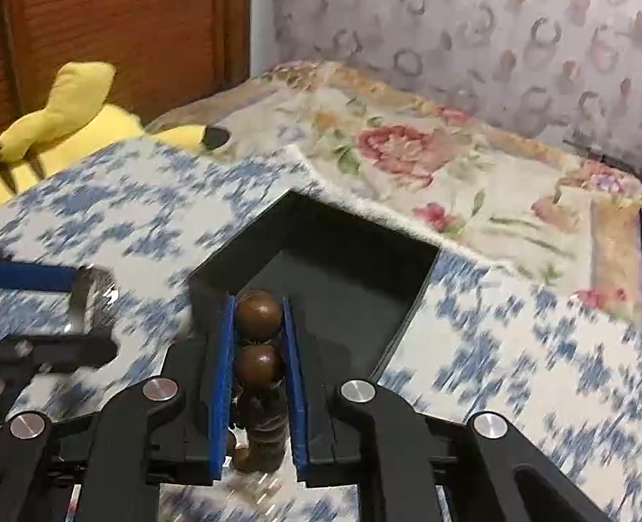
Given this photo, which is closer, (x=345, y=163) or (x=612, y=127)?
(x=345, y=163)

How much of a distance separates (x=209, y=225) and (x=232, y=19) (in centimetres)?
132.3

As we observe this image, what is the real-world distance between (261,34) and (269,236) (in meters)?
2.19

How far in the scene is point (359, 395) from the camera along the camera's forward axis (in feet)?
0.27

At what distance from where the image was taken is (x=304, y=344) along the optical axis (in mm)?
100

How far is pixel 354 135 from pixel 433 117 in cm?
31.4

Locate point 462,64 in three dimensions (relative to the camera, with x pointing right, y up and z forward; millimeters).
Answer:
(706, 900, 1828)

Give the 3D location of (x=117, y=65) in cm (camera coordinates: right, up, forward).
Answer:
(-51.3, 49.2, 92.6)

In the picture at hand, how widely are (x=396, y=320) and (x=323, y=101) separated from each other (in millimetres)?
1068

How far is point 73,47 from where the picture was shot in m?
0.78

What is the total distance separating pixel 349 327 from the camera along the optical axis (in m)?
0.32

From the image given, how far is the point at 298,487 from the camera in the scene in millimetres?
226

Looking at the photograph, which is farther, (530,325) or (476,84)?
(476,84)

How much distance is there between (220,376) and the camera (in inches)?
3.49

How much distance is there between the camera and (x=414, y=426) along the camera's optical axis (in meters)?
0.08

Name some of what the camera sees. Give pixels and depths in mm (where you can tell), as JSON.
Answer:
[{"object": "box", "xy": [323, 281], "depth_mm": 349}, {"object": "brown wooden bead bracelet", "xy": [258, 362]}]

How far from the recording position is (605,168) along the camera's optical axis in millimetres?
1155

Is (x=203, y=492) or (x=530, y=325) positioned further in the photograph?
(x=530, y=325)
